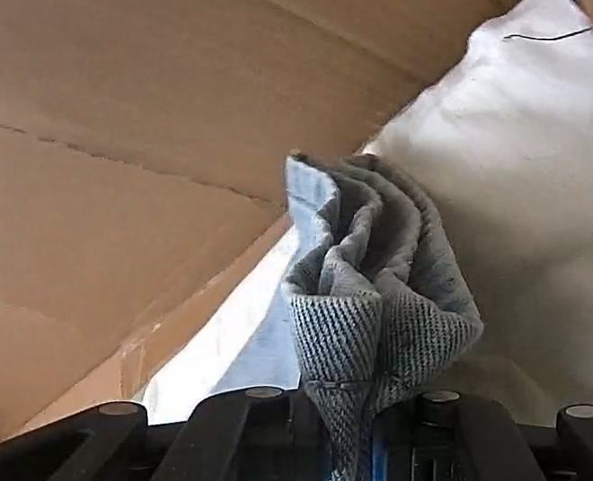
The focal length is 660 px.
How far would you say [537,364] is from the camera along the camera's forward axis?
0.20 meters

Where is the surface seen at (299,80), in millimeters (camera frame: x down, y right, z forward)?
(-69, 1, 286)

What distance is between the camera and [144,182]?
1.083 feet

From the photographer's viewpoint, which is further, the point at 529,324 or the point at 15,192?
the point at 15,192

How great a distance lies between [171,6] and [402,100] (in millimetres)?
116

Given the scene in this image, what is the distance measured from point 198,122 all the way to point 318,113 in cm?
5.5

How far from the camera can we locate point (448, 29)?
0.900ft

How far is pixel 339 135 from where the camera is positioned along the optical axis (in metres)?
0.32

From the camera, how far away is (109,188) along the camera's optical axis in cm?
33.1

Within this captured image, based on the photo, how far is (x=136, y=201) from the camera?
13.48 inches

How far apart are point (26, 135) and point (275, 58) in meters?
0.12

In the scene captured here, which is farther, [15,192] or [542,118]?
[15,192]

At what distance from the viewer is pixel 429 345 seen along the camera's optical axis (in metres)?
0.12

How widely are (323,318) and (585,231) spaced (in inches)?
4.95

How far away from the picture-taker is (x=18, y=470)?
0.08 metres

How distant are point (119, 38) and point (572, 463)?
0.23 metres

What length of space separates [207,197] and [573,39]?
19.6cm

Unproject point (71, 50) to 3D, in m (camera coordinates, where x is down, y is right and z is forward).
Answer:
(-0.076, -0.093, 0.259)

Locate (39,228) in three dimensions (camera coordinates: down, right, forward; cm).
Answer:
(-0.6, -14.0, 35.3)

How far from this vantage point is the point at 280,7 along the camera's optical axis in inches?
10.02
